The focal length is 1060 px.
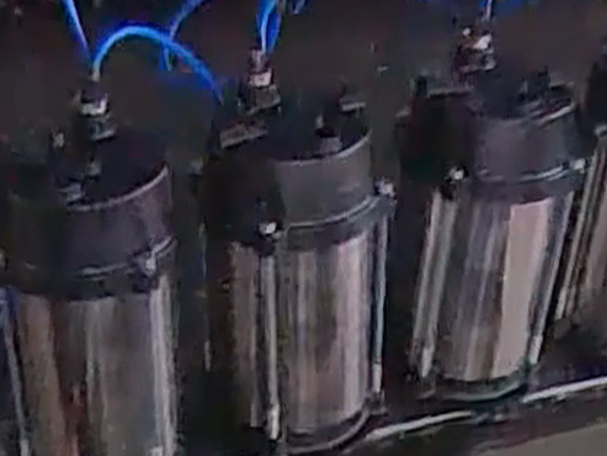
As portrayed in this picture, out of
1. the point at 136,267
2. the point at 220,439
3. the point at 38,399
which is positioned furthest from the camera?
the point at 220,439

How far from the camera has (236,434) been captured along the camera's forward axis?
0.779m

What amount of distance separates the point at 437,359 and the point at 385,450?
0.082 metres

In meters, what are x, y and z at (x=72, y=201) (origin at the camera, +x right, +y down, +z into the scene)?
(-0.136, -0.015, 0.614)

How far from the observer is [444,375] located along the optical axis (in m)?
0.837

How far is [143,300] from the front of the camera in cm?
63.2

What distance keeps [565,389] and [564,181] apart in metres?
0.196

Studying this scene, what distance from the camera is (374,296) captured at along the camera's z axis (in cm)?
74.0

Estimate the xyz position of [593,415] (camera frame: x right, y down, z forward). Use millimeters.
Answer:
(239, 155, 910)

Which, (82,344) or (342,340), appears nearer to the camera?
(82,344)

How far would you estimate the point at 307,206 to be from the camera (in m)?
0.717

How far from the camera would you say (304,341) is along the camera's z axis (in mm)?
753

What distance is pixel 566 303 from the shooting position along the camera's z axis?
84.5cm

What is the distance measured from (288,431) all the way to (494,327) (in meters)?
0.175

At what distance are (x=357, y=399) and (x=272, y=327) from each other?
0.101 m

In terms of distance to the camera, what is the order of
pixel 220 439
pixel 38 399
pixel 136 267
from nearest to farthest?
1. pixel 136 267
2. pixel 38 399
3. pixel 220 439

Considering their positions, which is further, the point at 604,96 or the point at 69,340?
the point at 604,96

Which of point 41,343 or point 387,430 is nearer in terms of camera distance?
point 41,343

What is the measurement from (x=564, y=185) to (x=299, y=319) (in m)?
0.217

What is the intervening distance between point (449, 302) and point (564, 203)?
113 mm

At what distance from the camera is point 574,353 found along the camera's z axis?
0.872 metres

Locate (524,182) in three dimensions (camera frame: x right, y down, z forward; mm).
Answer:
(154, -32, 750)

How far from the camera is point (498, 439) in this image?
86.4cm
